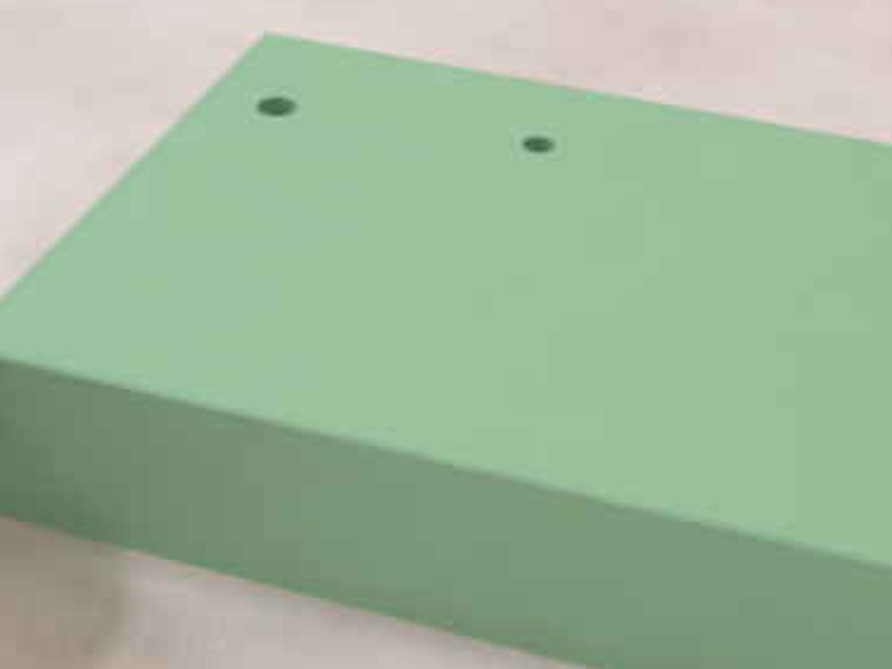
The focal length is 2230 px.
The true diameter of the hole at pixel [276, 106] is 0.6 cm.
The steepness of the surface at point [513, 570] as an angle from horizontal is 90 degrees.
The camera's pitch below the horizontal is 33 degrees.
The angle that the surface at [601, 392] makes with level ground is 0 degrees.
